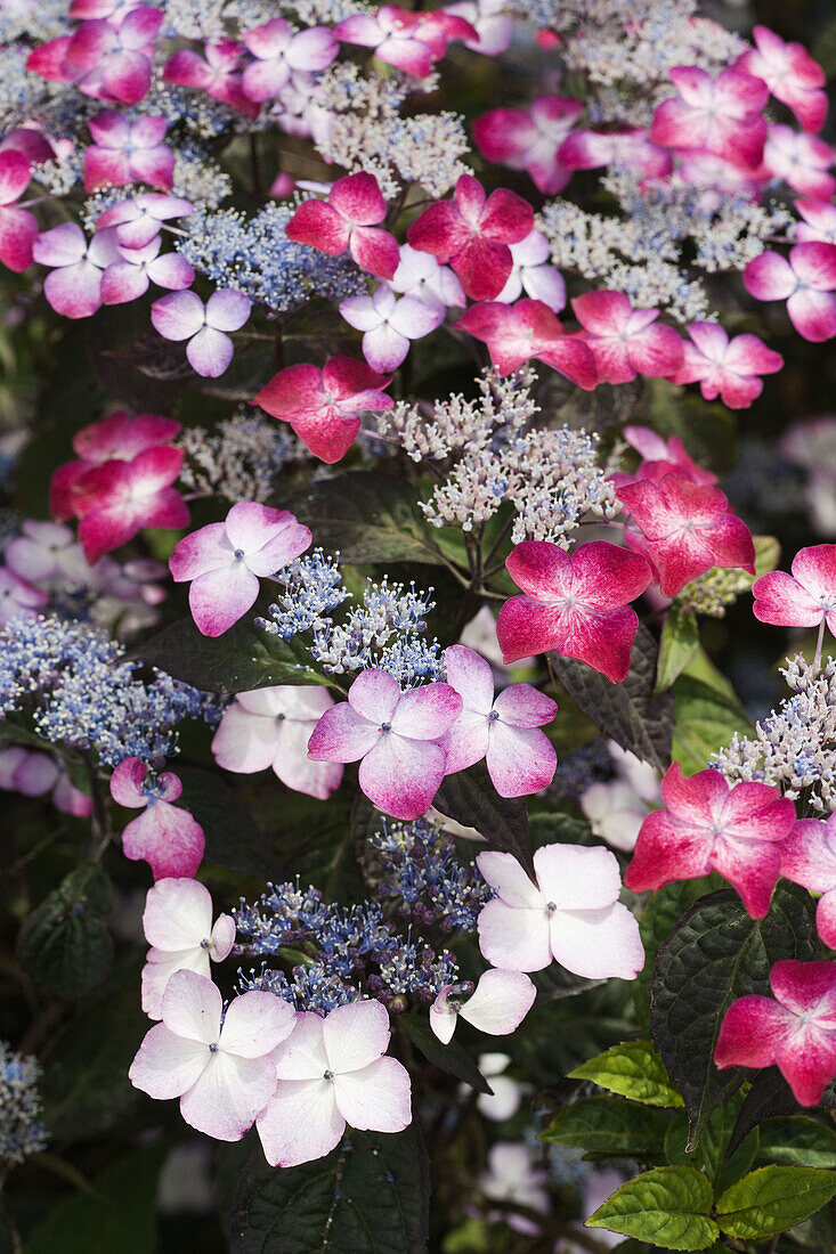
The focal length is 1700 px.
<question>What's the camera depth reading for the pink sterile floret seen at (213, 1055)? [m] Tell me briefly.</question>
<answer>Close to 0.329 m.</answer>
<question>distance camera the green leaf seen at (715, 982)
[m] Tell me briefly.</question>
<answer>Around 0.334 m.</answer>
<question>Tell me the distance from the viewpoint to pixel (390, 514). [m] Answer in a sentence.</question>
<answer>Its depth is about 0.385 m.</answer>
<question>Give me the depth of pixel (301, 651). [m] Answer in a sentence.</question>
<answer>The depth is 0.347 m.</answer>
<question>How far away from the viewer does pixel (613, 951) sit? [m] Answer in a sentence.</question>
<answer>The camera is 0.345 m from pixel (613, 951).</answer>
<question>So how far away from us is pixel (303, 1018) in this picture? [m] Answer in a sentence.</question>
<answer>I'd estimate 0.331 m.</answer>
